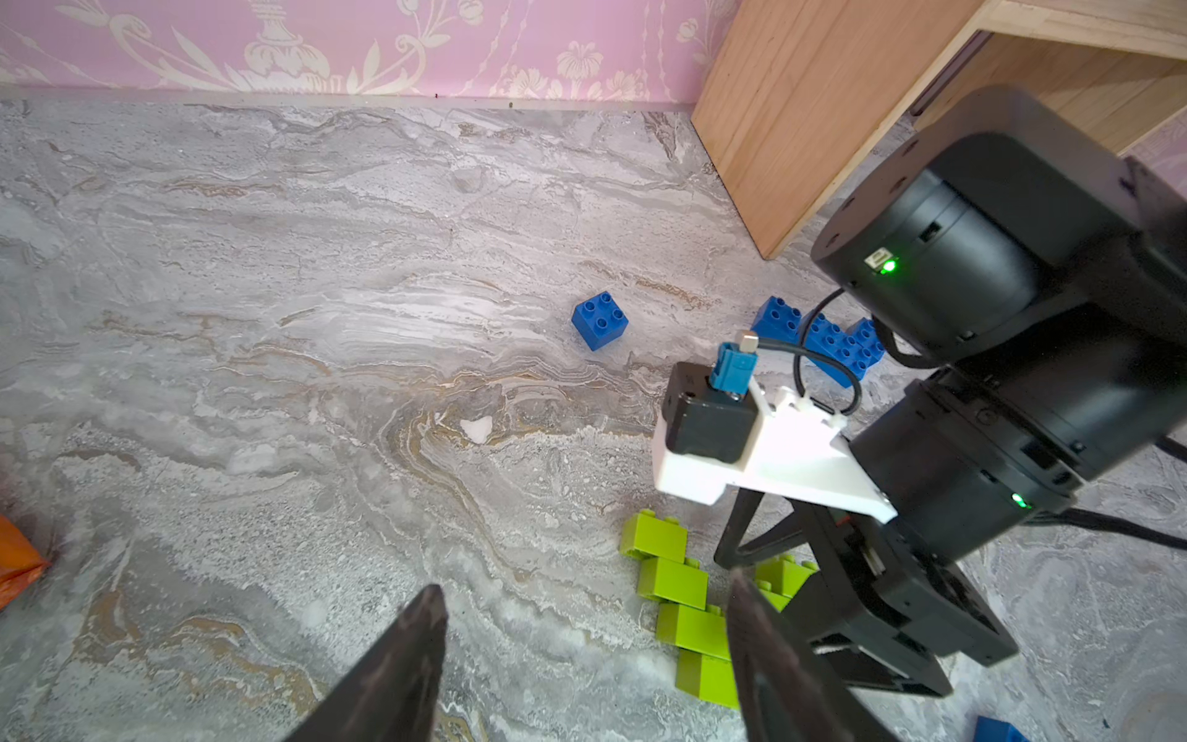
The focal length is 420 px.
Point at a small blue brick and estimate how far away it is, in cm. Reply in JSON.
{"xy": [599, 320], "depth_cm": 32.0}
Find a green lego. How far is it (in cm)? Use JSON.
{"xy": [653, 537], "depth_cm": 24.9}
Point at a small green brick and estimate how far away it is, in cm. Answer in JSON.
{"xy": [669, 580], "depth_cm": 24.1}
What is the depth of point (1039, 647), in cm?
30.9
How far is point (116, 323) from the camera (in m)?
0.262
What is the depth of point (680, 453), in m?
0.169
